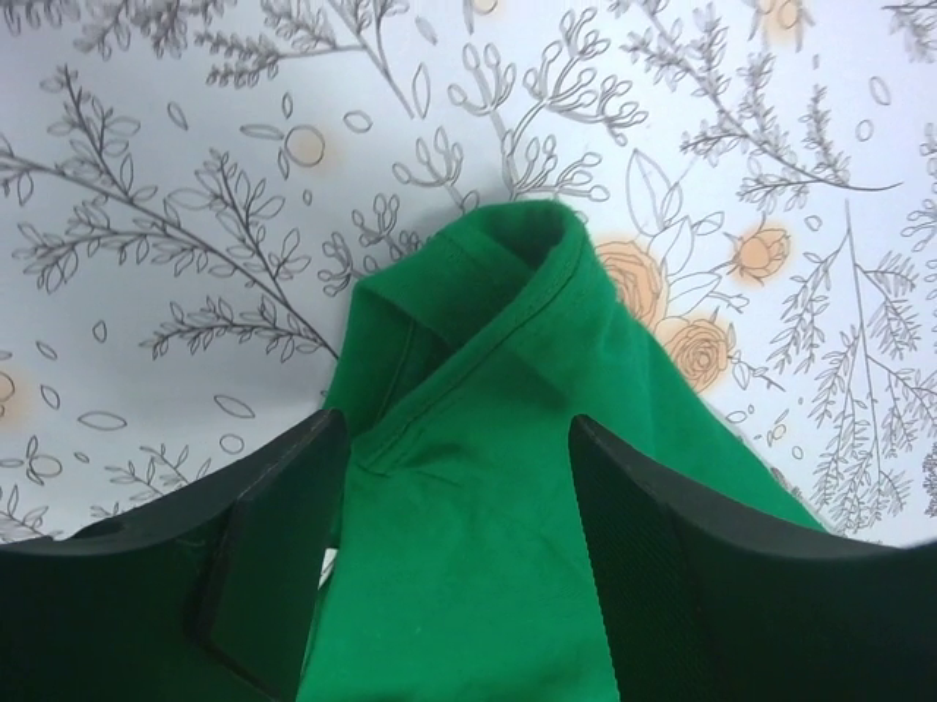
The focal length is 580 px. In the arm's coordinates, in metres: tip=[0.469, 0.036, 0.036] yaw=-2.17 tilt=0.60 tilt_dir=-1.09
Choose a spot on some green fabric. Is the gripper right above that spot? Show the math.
Green fabric: pixel (495, 335)
Going straight down, the gripper lands at: (444, 414)
Error right in the picture ≈ 0.009 m
Error up in the picture ≈ 0.026 m
Picture right, in the arm's axes = (cos(yaw), sin(yaw)) = (cos(-2.17), sin(-2.17)) = (-0.564, -0.826)
Picture up, in the arm's axes = (-sin(yaw), cos(yaw)) = (0.826, -0.564)
Move = error right * picture right + error up * picture up = 0.009 * (-0.564, -0.826) + 0.026 * (0.826, -0.564) = (0.016, -0.022) m
New position = tip + move = (0.469, 0.036) + (0.016, -0.022) = (0.485, 0.014) m
Distance to move = sqrt(0.016^2 + (-0.022)^2) = 0.027 m
Lined up (within 0.02 m)? 0.027 >= 0.02, so no
